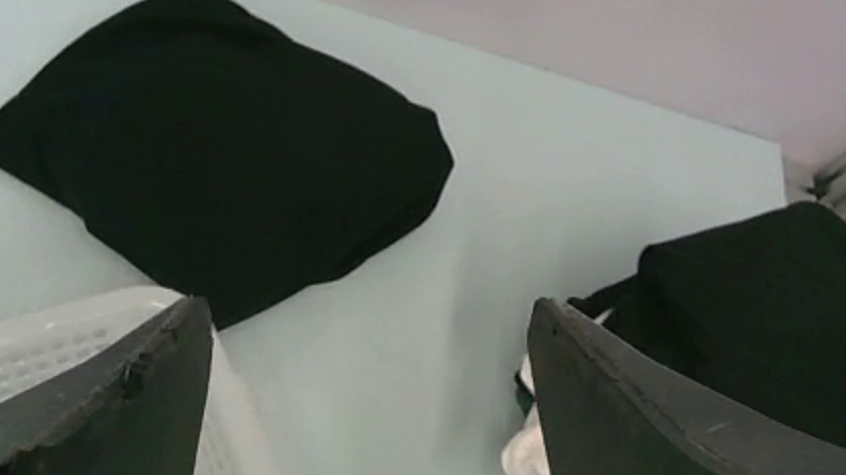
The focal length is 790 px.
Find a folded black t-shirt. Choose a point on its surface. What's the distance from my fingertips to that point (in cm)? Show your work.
Where the fingertips would meet: at (368, 311), depth ≈ 14.9 cm
Folded black t-shirt: at (225, 146), depth ≈ 51.2 cm
Forward = object depth − fingertip depth = 51.2 − 14.9 = 36.3 cm
Right of the fingertips ≈ -9.6 cm
Down from the fingertips ≈ -6.6 cm
Total distance = √(forward² + right² + down²) = √(36.3² + (-9.6)² + (-6.6)²) = 38.1 cm
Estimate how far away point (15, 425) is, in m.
0.09
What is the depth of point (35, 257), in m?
0.51
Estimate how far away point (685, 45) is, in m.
0.63
